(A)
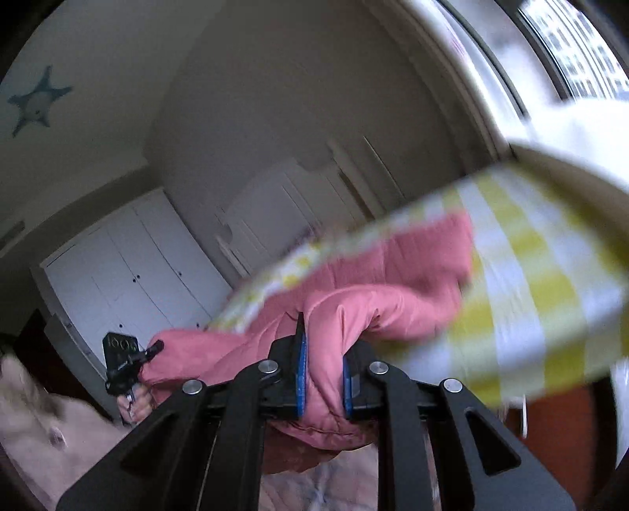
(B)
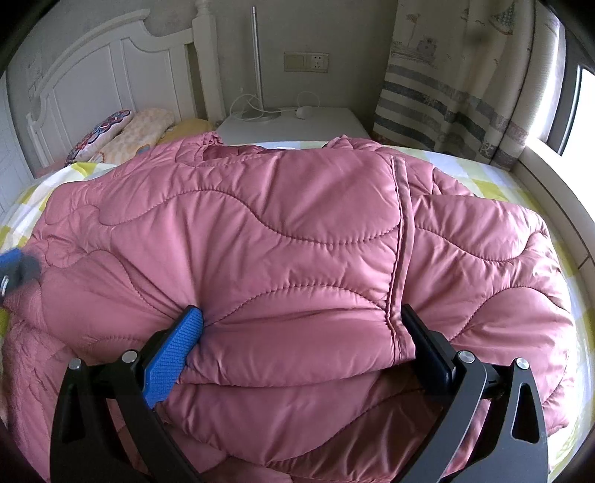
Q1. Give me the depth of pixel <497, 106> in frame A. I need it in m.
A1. 0.44 m

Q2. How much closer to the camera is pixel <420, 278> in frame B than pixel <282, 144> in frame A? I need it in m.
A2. 1.46 m

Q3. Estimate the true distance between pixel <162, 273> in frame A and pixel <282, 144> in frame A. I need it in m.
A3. 1.70 m

